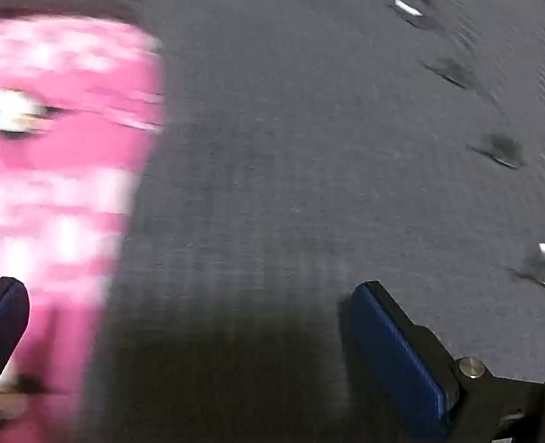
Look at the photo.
* **more remote of the surface at [274, 300] and the grey pinstriped buttoned jacket near [320, 122]:** the grey pinstriped buttoned jacket near [320, 122]
